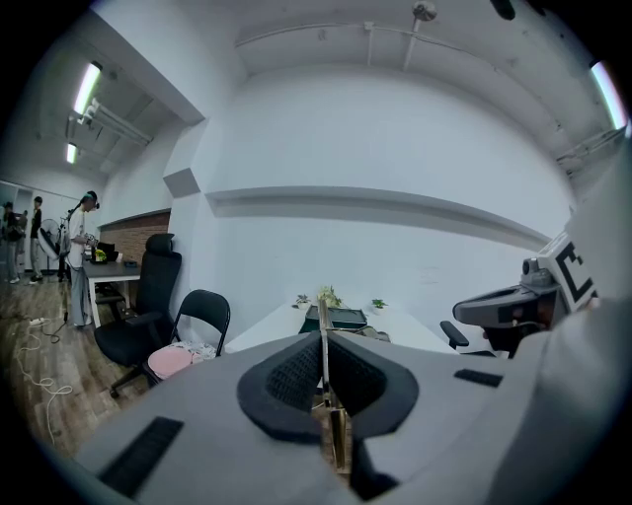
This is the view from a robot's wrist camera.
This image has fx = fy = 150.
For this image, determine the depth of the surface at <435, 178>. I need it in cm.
70.3 cm
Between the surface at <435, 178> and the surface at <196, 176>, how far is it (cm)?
158.4 cm
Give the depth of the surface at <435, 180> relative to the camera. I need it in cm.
70.3 cm
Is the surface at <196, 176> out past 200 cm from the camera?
nope
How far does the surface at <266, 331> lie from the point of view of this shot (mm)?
510 mm
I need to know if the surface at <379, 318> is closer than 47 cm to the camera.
nope
